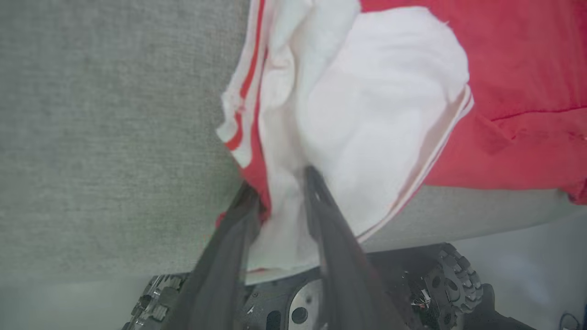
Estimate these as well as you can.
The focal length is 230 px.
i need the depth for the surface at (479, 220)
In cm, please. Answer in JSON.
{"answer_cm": 20.1}
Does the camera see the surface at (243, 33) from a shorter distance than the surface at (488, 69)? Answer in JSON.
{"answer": true}
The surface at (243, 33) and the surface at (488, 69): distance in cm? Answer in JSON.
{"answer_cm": 17.5}
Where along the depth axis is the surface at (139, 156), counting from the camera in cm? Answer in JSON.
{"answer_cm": 10.1}
